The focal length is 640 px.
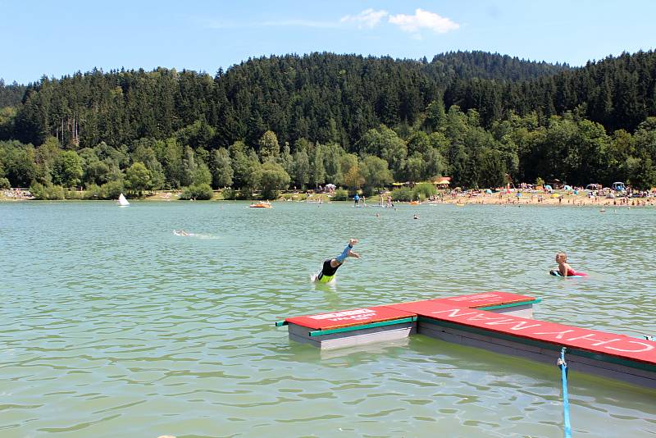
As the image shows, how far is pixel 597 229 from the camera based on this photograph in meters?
51.5

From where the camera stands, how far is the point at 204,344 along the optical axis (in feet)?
45.0

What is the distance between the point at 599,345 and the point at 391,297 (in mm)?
8611

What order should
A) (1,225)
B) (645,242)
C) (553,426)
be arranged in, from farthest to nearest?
(1,225) → (645,242) → (553,426)

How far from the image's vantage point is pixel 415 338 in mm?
14164

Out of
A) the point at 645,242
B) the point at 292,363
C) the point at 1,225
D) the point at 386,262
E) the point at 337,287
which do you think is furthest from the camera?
the point at 1,225

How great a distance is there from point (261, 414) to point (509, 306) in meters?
8.62

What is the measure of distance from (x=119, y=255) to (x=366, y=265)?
12.6 m

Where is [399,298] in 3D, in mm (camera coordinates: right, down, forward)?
(2186, 2411, 19406)

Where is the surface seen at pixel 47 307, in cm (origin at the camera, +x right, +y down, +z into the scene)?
(-786, 247, 1788)

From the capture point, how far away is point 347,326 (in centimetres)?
1335

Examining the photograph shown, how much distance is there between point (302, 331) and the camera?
44.9ft

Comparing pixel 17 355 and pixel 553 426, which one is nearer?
pixel 553 426

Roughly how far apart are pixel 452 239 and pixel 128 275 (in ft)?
78.4

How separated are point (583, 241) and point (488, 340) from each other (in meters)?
30.2

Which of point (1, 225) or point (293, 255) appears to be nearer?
point (293, 255)

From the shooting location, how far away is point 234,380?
11.4 m

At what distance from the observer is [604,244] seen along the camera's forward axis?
126ft

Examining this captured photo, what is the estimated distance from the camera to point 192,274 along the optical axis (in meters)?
24.6

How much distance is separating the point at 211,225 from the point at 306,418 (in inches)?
1953

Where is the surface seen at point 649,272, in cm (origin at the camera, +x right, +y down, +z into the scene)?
(1280, 214, 2534)

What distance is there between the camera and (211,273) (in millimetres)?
24938

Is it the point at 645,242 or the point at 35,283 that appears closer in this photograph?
the point at 35,283
